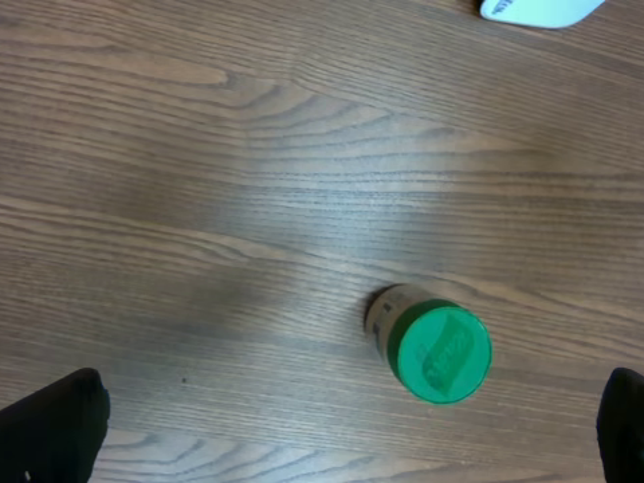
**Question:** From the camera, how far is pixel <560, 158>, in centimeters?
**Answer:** Its depth is about 37.5cm.

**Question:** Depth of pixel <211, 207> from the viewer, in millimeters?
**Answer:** Somewhere near 334mm.

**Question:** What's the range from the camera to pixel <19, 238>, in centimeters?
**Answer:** Maybe 31.6cm.

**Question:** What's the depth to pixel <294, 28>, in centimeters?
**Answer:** Somewhere near 33.5cm.

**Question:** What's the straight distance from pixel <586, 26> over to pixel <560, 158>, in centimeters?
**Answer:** Around 11.7cm.

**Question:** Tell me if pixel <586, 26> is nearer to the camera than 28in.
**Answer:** yep

